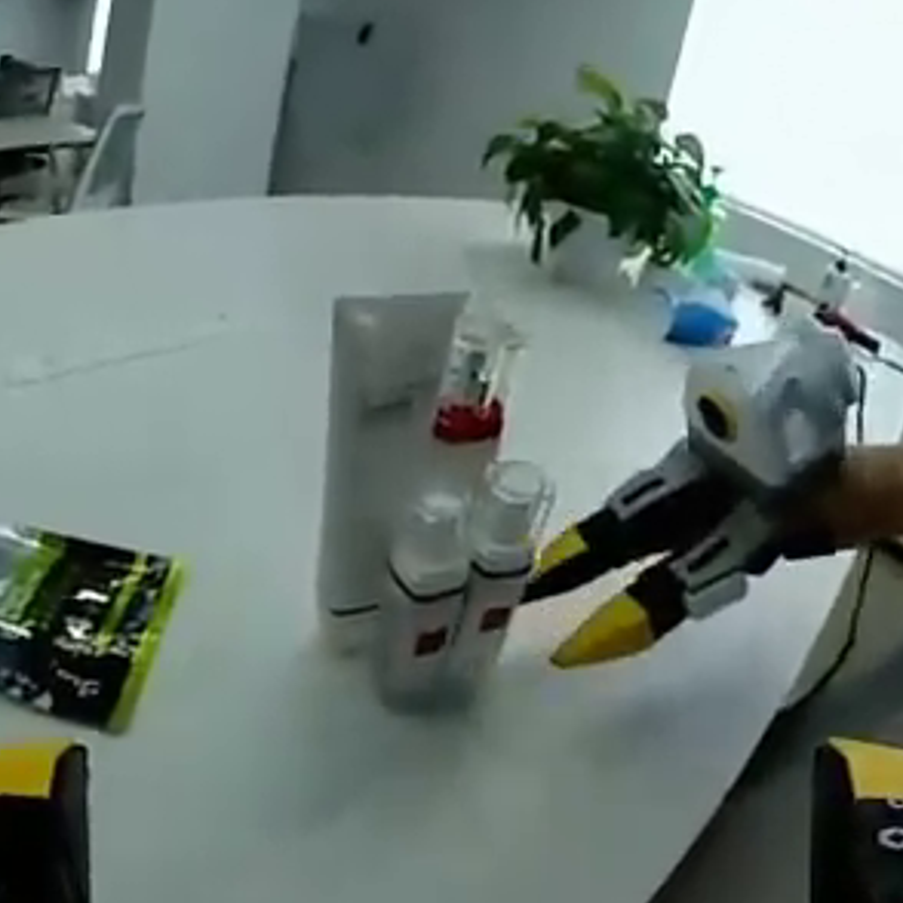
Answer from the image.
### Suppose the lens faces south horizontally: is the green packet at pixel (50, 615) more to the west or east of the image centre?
East.

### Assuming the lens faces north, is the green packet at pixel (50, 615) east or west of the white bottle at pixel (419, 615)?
West.

